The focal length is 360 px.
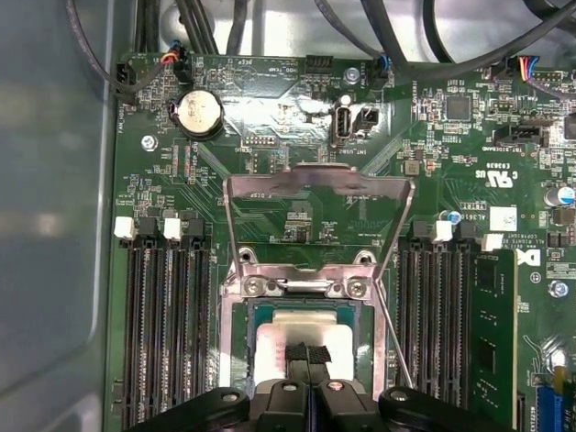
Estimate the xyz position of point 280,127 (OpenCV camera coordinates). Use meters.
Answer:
(-0.004, -0.042, 0.174)

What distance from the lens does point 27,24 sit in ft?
0.376

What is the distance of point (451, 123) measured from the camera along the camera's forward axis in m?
0.176

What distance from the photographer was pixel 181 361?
6.51 inches

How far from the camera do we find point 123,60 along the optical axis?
0.563ft

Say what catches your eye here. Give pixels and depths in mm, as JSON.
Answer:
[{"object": "thin retention lever", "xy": [395, 338], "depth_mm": 168}, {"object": "cpu", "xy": [276, 338], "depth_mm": 160}, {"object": "green memory stick", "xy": [493, 326], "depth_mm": 150}]

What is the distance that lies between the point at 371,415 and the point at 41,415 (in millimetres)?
115

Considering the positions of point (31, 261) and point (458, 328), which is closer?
point (31, 261)

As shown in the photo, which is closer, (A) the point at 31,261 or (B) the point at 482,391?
(A) the point at 31,261

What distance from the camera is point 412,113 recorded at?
0.578ft

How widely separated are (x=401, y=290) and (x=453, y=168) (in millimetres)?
64

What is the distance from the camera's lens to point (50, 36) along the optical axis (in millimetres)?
126

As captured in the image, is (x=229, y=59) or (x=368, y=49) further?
(x=229, y=59)

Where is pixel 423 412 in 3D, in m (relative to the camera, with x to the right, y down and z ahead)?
(0.037, 0.054, 0.098)

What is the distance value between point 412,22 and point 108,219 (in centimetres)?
18.3

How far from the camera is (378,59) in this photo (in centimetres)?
15.6

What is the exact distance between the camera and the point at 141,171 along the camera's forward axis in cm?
17.1

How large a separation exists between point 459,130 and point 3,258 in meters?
0.190
